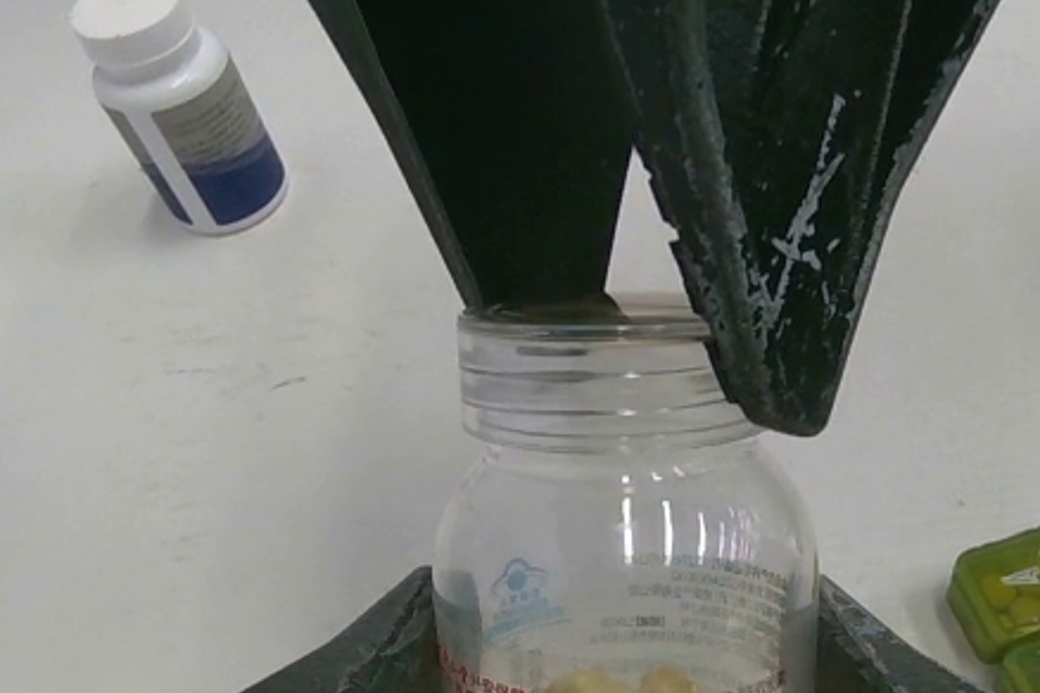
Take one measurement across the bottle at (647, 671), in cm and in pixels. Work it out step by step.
Actual size ≈ 4.6 cm
Edges: (442, 671), (813, 671)
Apparent size = 813 - 442 = 371 px
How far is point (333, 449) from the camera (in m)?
0.324
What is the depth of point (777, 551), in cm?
11.2
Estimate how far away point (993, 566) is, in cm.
25.8
